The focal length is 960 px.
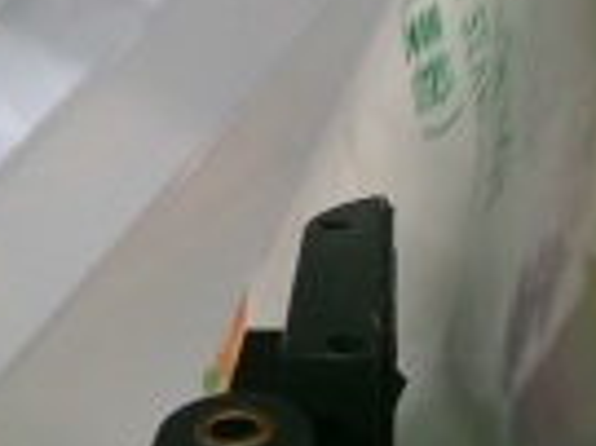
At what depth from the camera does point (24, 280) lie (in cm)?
17.0

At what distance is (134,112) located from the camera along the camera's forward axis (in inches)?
7.19

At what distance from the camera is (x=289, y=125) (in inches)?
7.09

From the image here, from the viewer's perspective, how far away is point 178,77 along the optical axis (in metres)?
0.188

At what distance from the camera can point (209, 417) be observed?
0.076 metres

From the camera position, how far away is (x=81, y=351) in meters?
0.162
